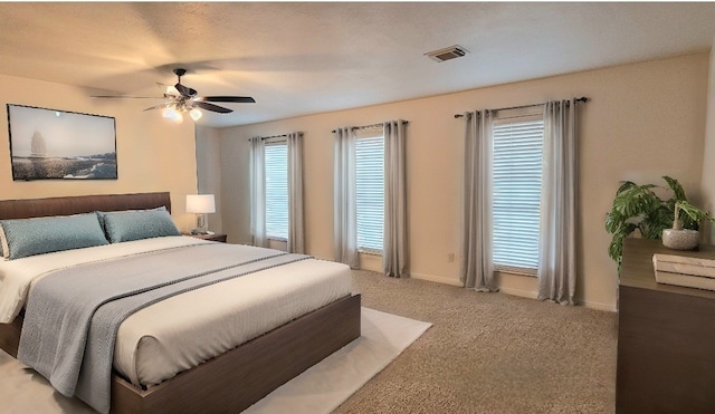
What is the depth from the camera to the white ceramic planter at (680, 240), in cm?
212.3
